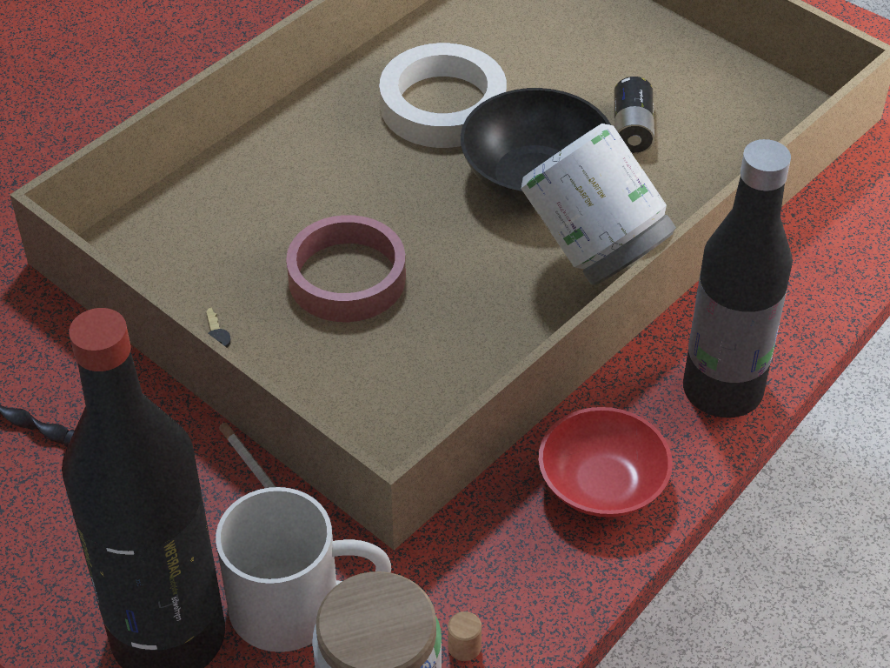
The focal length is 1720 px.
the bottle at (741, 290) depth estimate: 1.1 m.
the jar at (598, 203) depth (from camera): 1.2 m.
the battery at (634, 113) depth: 1.4 m.
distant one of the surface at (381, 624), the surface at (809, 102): The surface at (809, 102).
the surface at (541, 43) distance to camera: 1.5 m.
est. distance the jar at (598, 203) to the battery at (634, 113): 0.2 m.
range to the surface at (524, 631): 1.1 m.
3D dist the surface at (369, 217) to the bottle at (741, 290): 0.4 m.
